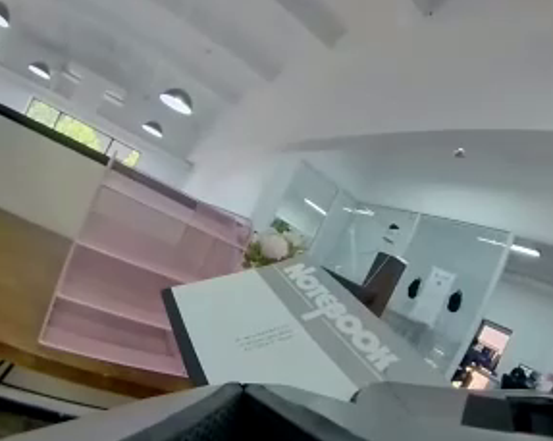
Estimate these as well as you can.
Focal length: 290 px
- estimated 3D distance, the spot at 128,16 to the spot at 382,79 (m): 3.78
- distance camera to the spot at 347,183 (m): 4.58
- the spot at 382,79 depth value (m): 2.41
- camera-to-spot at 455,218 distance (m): 3.30
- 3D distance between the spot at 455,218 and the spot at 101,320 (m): 3.81
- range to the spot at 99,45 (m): 4.14
